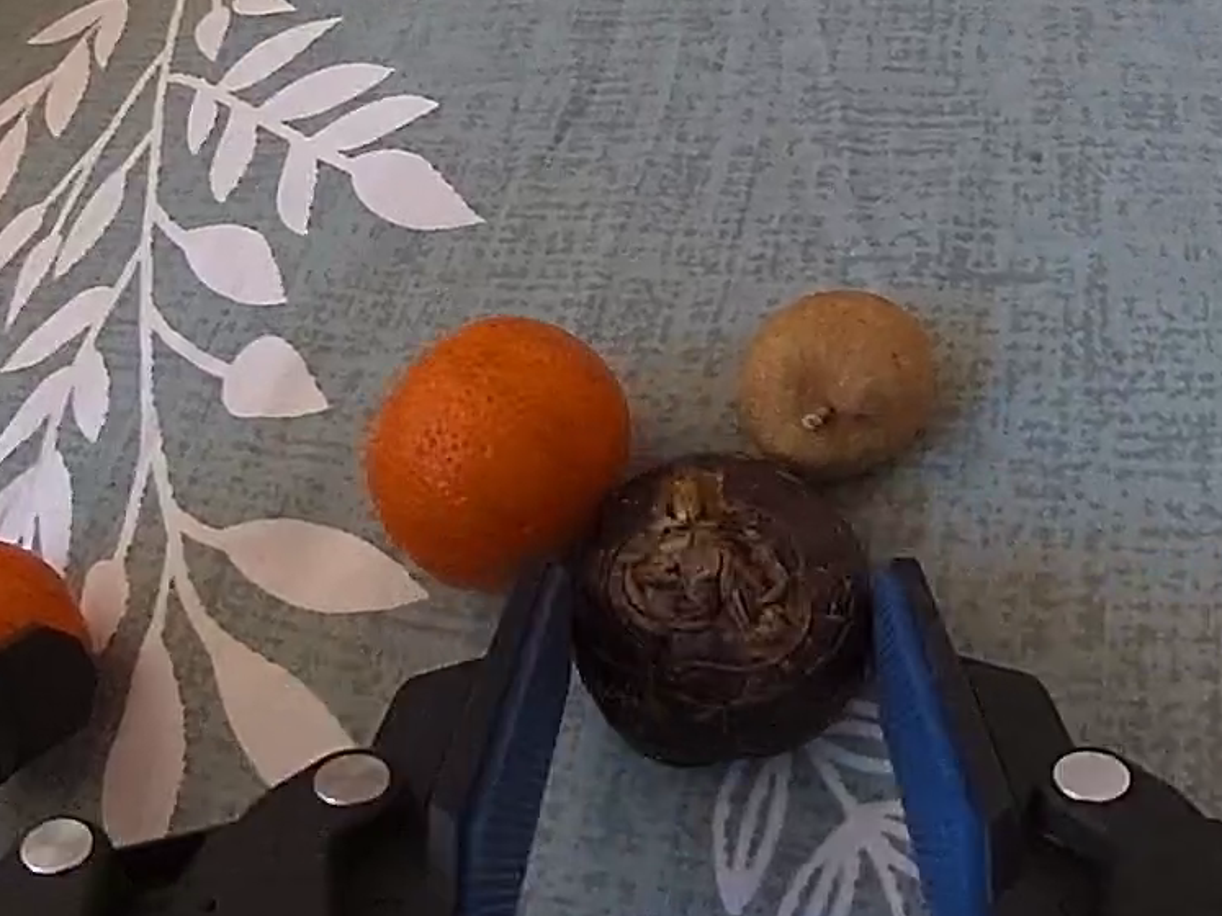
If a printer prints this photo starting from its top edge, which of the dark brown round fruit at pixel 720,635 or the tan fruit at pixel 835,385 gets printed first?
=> the tan fruit
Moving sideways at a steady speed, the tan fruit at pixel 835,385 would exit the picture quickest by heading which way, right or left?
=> right
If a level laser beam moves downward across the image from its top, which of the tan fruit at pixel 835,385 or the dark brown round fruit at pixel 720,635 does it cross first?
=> the tan fruit
